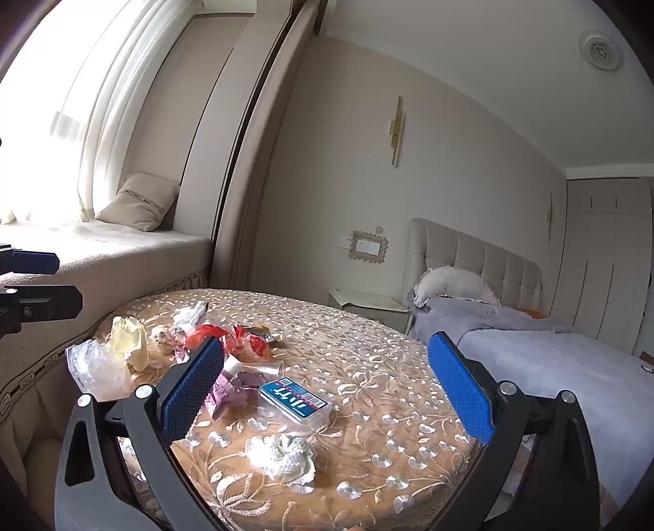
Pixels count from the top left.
How far back from the lens is pixel 372,114? around 162 centimeters
dist pixel 461,226 to pixel 451,435? around 196 centimeters
From this vantage point, how far off is pixel 461,226? around 187 centimeters
